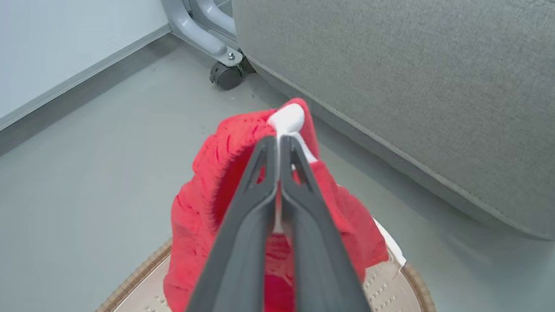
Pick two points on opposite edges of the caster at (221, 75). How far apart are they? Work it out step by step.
Actual span ≈ 6.3 cm
Opposite edges: (210, 72), (241, 81)
Span in the image = sqrt((241 - 210)^2 + (81 - 72)^2) = 32 px
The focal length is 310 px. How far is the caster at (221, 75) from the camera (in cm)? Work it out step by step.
Distance from the camera = focal length * actual span / span in the image = 310 * 6.3 / 32 = 61.0 cm
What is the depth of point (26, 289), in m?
0.42
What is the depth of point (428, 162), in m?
0.36
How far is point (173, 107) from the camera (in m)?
0.62
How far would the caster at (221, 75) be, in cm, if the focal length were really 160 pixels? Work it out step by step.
Distance from the camera = focal length * actual span / span in the image = 160 * 6.3 / 32 = 31.5 cm
